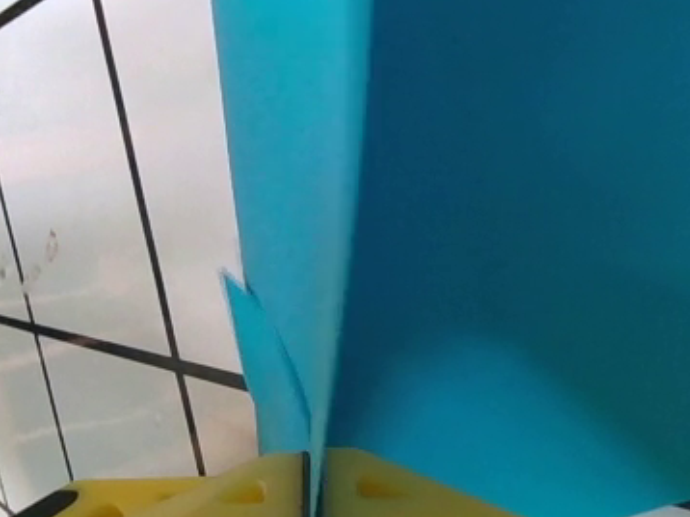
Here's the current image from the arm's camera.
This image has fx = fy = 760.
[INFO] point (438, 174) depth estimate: 4.0 in
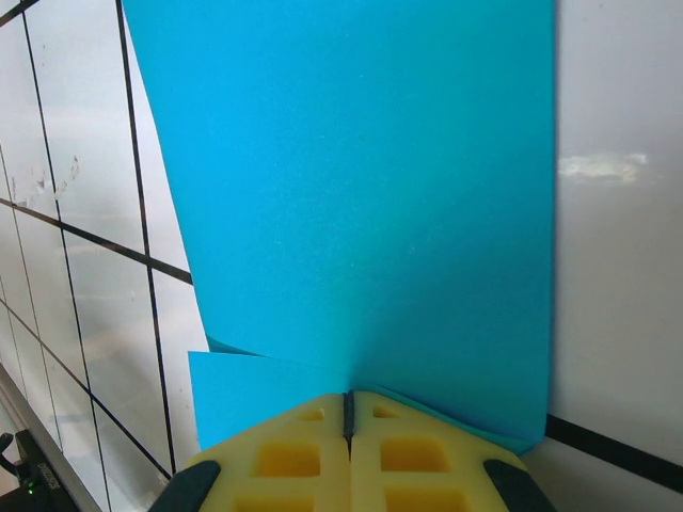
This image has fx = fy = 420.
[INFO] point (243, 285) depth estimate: 4.5 in
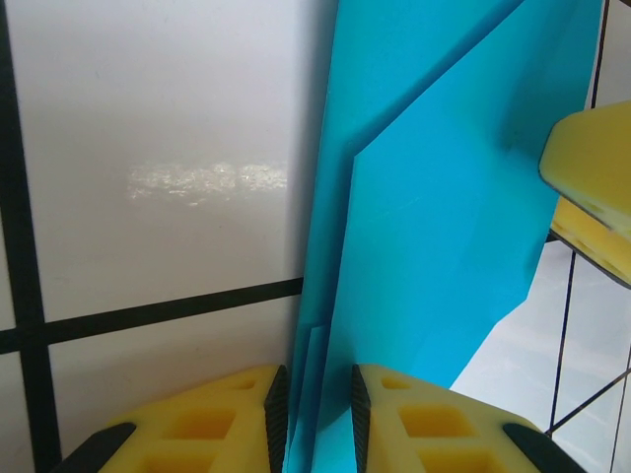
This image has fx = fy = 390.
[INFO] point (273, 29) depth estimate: 3.1 in
